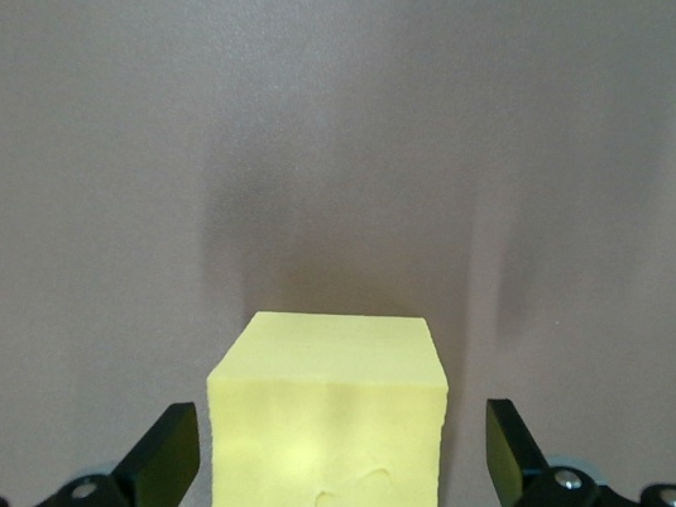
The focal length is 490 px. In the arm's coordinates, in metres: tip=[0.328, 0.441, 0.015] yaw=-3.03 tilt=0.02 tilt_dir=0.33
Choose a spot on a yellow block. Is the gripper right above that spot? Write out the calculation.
Yellow block: pixel (327, 405)
Going straight down, the gripper lands at: (342, 408)
Error right in the image: about 0.000 m
Error up in the image: about 0.021 m
Image right, in the arm's axes = (cos(yaw), sin(yaw)) = (cos(-3.03), sin(-3.03)) = (-0.994, -0.111)
Image up, in the arm's axes = (-sin(yaw), cos(yaw)) = (0.111, -0.994)
Move = error right * image right + error up * image up = 0.000 * (-0.994, -0.111) + 0.021 * (0.111, -0.994) = (0.002, -0.021) m
Goal = tip + move = (0.328, 0.441) + (0.002, -0.021) = (0.330, 0.420) m
Distance to move = sqrt(0.002^2 + (-0.021)^2) = 0.021 m
Lined up (within 0.02 m)? 0.021 >= 0.02, so no
